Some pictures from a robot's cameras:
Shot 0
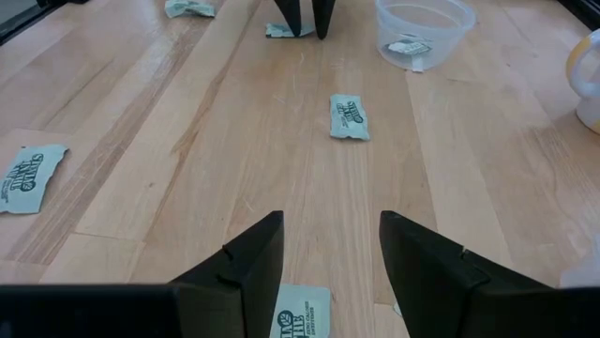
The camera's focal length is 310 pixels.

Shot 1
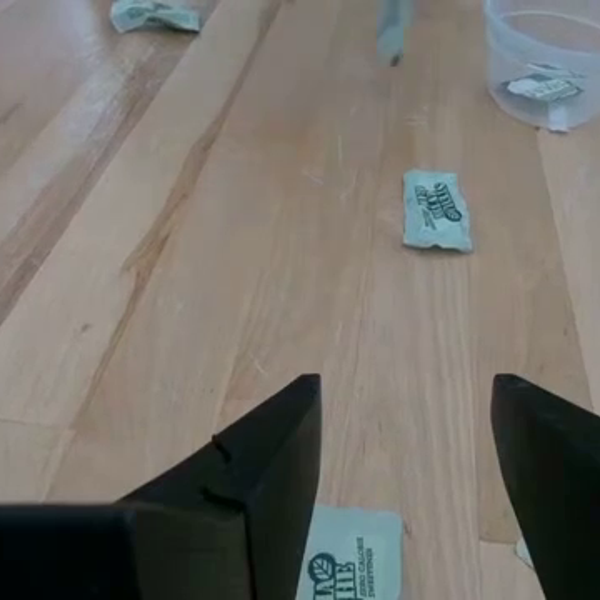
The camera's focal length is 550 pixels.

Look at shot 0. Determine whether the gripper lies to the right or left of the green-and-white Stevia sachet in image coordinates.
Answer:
Right
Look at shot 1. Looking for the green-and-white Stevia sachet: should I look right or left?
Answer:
Right
